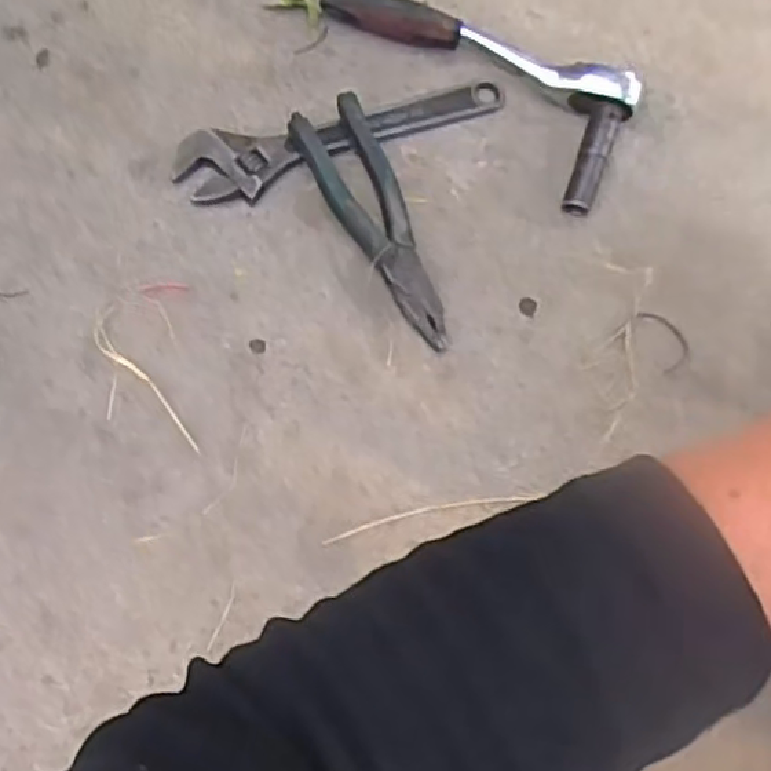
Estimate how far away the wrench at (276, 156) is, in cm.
61.3
